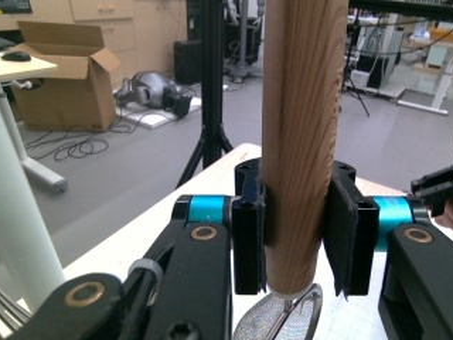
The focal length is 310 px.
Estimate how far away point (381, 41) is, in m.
3.437
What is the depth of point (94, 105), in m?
2.054
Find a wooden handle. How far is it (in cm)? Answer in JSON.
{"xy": [305, 40], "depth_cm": 7.4}
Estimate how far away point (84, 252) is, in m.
1.244
